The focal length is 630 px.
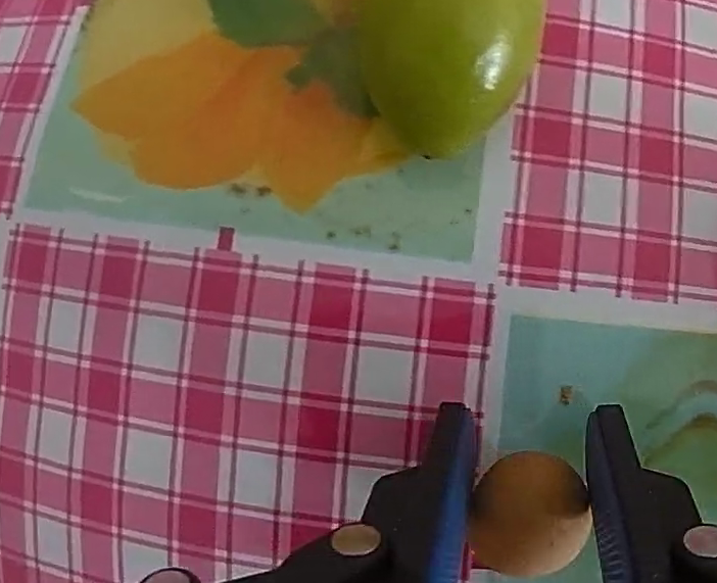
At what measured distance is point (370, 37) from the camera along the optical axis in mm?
117

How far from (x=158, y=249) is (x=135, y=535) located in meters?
0.066

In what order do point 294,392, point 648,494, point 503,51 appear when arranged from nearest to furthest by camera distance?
point 648,494
point 503,51
point 294,392

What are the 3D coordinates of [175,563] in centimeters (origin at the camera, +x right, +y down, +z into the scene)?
(-4.5, 6.2, 13.2)

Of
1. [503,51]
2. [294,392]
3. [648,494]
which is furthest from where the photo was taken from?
[294,392]

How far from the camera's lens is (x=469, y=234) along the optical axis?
5.32 inches

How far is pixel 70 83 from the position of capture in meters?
0.147

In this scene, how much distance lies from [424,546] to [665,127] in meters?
0.112

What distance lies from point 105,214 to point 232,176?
34 mm

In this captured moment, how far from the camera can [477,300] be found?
134 millimetres

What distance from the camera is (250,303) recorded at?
13.7cm

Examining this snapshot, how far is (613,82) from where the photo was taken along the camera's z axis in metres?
0.136

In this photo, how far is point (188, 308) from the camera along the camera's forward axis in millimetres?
138

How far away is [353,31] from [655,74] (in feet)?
0.247

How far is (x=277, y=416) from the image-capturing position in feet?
0.441

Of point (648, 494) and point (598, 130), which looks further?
point (598, 130)

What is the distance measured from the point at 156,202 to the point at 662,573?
0.126 m

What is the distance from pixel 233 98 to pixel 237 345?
0.057 m

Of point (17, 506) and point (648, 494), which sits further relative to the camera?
point (17, 506)

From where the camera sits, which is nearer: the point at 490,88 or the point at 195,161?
the point at 490,88

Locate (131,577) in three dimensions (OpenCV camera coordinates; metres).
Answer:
(-0.058, 0.067, 0.133)

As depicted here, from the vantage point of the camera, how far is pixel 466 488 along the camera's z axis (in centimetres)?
10.8

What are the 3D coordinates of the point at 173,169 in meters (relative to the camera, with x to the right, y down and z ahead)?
(-0.045, -0.027, 0.142)
